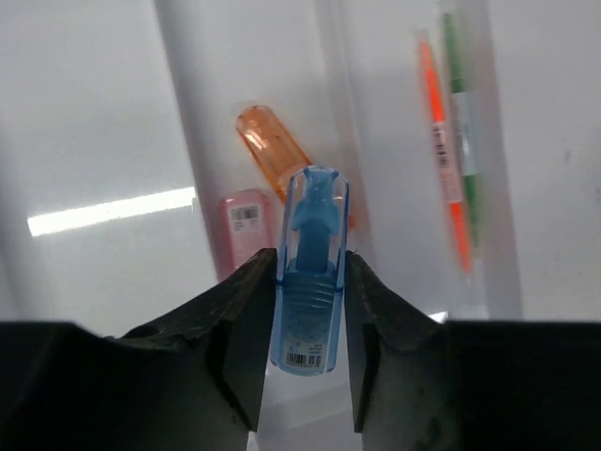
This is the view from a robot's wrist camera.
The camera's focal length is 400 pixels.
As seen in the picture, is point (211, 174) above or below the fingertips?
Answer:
Above
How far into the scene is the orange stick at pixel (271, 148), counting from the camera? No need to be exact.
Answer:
Around 21 cm
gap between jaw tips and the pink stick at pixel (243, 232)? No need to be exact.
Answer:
Around 7 cm
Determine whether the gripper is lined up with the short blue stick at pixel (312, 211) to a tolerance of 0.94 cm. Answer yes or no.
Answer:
No
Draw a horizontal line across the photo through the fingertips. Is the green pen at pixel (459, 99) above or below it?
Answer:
Above
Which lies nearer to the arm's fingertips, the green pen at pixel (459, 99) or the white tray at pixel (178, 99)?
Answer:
The white tray
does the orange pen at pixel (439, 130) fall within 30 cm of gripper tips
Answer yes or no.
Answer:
Yes
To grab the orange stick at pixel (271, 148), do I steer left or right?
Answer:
Left
